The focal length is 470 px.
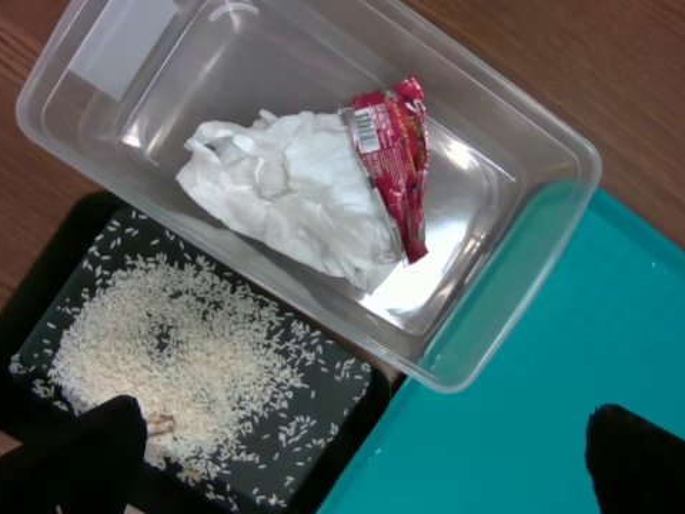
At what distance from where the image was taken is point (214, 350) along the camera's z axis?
381 mm

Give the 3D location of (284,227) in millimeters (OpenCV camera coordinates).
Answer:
(-42, -22, 346)

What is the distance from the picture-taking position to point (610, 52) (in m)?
0.388

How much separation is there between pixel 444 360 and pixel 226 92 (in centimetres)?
26.9

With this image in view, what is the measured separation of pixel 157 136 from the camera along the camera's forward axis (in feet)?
1.222

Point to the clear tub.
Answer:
(510, 309)

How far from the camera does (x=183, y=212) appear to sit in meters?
0.351

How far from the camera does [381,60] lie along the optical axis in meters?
0.367

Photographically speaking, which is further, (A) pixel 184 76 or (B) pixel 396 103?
(A) pixel 184 76

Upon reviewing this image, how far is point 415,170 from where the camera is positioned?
34.8cm

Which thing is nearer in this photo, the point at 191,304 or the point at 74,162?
the point at 74,162

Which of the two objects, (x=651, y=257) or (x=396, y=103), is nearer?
(x=396, y=103)

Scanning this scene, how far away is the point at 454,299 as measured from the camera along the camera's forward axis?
0.385 metres

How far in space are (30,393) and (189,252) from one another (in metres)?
0.168

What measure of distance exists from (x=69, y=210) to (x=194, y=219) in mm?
107

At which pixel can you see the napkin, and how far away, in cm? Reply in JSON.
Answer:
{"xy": [290, 193], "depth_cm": 34.7}

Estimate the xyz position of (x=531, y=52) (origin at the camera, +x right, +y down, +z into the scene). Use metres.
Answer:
(0.162, -0.175, 0.386)

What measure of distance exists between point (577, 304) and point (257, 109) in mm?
316

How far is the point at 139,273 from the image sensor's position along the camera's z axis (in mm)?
376
